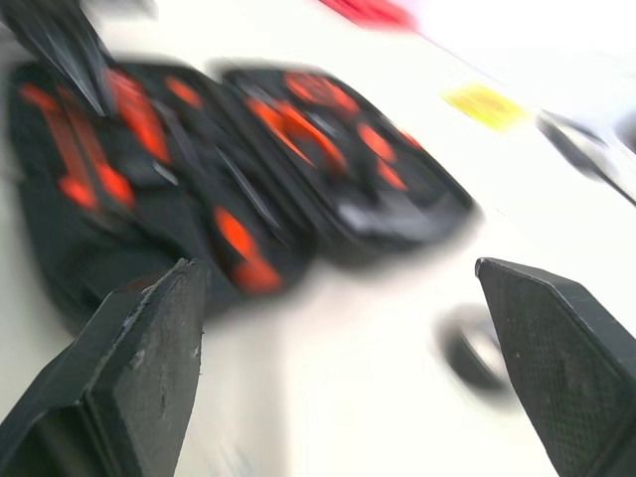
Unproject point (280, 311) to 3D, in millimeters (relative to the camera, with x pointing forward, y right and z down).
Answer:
(209, -20, 37)

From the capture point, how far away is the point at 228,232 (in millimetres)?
207

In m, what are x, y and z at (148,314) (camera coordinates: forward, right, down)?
(0.065, -0.028, 0.012)

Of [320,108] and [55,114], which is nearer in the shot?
[55,114]

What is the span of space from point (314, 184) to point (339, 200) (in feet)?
0.06

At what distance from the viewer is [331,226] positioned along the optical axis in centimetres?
22.9

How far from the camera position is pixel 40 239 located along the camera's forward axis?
18.3cm

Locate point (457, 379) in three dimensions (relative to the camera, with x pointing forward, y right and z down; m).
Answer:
(0.200, 0.072, 0.071)

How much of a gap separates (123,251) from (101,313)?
0.14 metres

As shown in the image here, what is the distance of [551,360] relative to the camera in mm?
70

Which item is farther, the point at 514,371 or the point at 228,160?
the point at 228,160

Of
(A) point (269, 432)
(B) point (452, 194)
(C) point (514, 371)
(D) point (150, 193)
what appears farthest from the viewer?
(B) point (452, 194)

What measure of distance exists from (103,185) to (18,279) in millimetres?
62

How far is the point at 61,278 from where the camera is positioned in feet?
0.56

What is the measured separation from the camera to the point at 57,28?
23.4cm

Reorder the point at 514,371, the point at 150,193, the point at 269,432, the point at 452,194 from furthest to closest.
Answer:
1. the point at 452,194
2. the point at 150,193
3. the point at 269,432
4. the point at 514,371

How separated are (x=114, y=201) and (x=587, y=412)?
21.3 centimetres

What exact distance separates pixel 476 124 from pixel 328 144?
0.30 m

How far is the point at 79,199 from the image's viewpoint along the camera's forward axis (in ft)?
0.66

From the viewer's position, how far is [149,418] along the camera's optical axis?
6.1cm

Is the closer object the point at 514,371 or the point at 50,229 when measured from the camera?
the point at 514,371

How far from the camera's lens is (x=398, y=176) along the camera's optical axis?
288mm

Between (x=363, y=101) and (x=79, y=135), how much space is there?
239 millimetres
